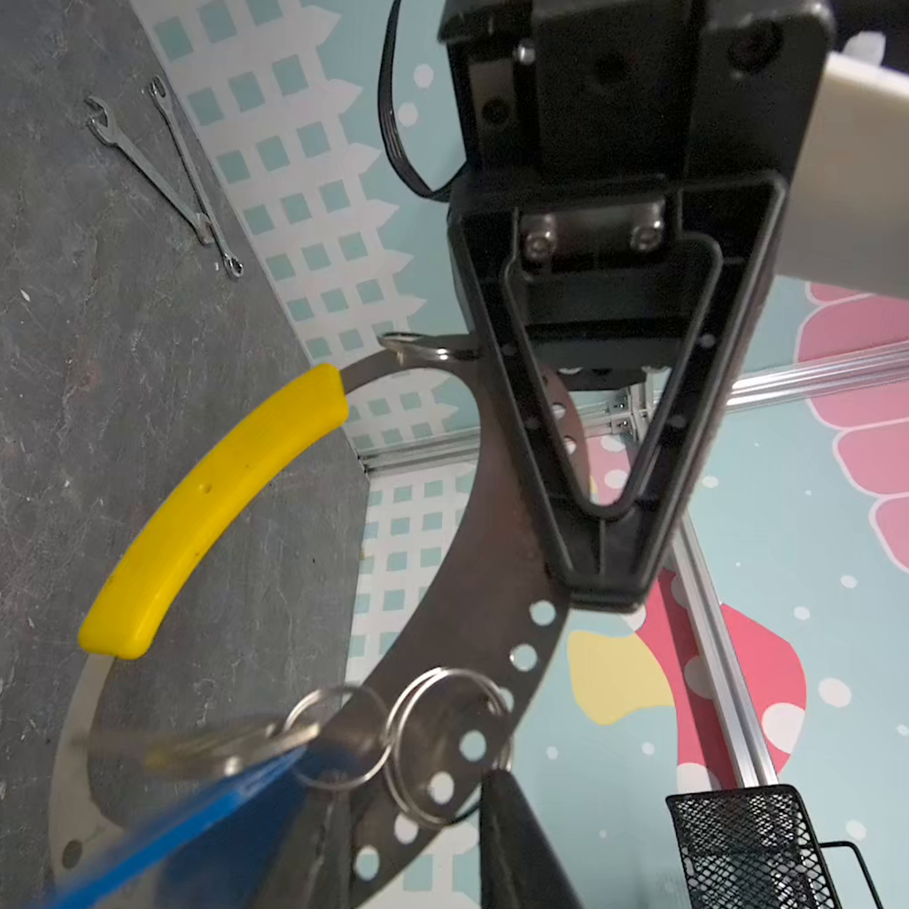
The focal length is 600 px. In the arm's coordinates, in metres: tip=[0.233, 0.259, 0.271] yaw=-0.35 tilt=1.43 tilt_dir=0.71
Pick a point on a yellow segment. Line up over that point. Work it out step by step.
Yellow segment: pixel (212, 508)
Spot straight below the gripper: left of the picture
Error right in the picture ≈ 0.001 m
Error up in the picture ≈ 0.060 m
Picture right, in the arm's axes = (cos(yaw), sin(yaw)) = (cos(-0.35), sin(-0.35)) = (0.939, -0.343)
Picture up, in the arm's axes = (-sin(yaw), cos(yaw)) = (0.343, 0.939)
Move = error right × picture right + error up × picture up = 0.001 × (0.939, -0.343) + 0.060 × (0.343, 0.939) = (0.022, 0.056) m
Goal = tip + move = (0.233, 0.259) + (0.022, 0.056) = (0.255, 0.315) m
Distance to move = √(0.022² + 0.056²) = 0.060 m
Lined up before moving (within 0.02 m)? 0.060 ≥ 0.02, so no
